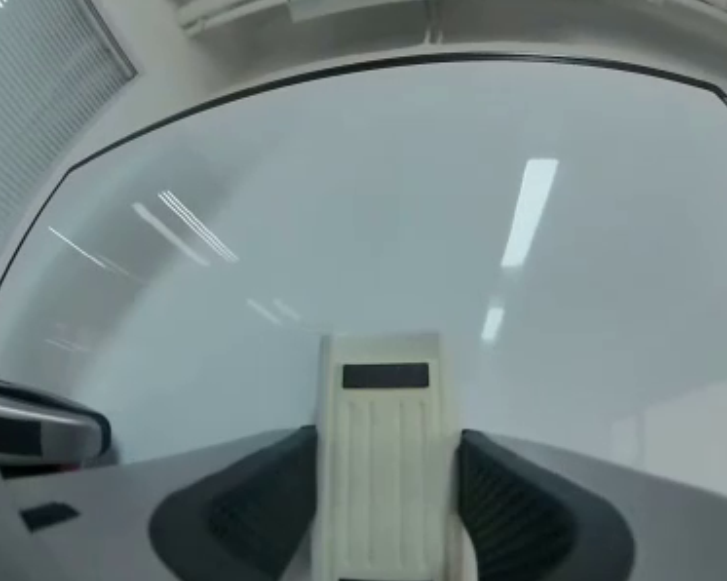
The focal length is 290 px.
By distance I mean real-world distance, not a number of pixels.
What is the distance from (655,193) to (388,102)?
243 mm

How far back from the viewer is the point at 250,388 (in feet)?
0.50

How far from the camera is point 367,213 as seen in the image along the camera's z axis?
0.626 ft

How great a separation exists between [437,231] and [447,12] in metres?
1.68

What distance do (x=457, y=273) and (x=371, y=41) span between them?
1.53 m

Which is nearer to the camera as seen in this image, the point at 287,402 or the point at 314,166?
the point at 287,402

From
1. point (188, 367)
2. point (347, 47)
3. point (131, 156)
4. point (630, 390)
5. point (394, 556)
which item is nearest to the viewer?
point (394, 556)

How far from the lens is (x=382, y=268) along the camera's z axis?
16.8cm

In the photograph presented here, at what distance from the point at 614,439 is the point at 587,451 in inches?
0.58

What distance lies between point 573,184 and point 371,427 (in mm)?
195

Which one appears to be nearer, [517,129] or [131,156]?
[517,129]

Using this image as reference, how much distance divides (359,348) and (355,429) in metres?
0.03

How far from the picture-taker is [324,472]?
3.71 inches

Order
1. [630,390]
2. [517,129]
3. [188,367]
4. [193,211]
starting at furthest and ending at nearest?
[193,211]
[517,129]
[188,367]
[630,390]

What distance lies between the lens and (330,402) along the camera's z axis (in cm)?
10.1

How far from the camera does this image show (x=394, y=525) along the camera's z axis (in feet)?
0.28

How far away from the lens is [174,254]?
226mm

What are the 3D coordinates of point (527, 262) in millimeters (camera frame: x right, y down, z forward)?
(90, -15, 147)

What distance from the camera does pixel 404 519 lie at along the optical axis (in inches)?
3.37

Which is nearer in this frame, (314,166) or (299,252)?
(299,252)

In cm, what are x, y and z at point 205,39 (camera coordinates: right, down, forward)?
(-88.3, -134.5, 121.2)

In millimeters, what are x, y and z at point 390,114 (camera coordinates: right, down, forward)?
(23, -163, 246)

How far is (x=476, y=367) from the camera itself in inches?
5.09
